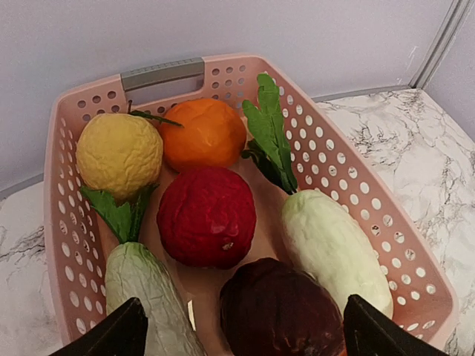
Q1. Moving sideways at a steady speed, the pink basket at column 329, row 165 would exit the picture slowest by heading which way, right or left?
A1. Left.

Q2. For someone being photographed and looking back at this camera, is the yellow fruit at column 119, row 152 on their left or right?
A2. Right.

